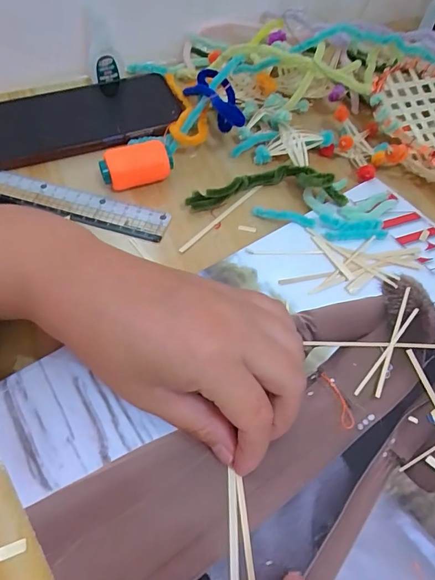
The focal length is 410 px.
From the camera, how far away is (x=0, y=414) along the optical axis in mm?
223

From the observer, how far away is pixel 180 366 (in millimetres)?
179

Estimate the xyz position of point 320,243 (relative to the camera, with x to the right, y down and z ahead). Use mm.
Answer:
(75, -34, 297)

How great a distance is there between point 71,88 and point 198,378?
320mm

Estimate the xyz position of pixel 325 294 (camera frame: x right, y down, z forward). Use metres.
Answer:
(0.074, 0.003, 0.279)

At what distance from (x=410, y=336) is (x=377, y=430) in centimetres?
6.7

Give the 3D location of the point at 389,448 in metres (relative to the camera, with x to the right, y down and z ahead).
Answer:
(0.096, 0.088, 0.227)

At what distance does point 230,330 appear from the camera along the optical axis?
7.50 inches

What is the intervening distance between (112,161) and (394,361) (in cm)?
24.4

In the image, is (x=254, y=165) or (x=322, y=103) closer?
(x=254, y=165)

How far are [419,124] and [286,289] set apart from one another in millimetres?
210

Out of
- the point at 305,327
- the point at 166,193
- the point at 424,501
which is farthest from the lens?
the point at 166,193

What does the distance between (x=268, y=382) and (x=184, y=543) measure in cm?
9.0

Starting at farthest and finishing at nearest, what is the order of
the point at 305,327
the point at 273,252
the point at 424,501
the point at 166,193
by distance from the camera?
the point at 166,193, the point at 273,252, the point at 305,327, the point at 424,501

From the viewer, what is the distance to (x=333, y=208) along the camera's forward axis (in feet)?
1.03

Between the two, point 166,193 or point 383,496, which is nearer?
point 383,496

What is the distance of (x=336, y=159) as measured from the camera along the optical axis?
0.36 m

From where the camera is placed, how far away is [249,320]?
200 mm

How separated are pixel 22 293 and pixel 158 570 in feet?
0.49

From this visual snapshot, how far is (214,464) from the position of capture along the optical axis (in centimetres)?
21.8

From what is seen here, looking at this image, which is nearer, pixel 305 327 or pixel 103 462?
pixel 103 462

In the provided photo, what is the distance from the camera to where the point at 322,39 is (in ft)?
1.17

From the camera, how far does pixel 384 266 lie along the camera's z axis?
29.1cm
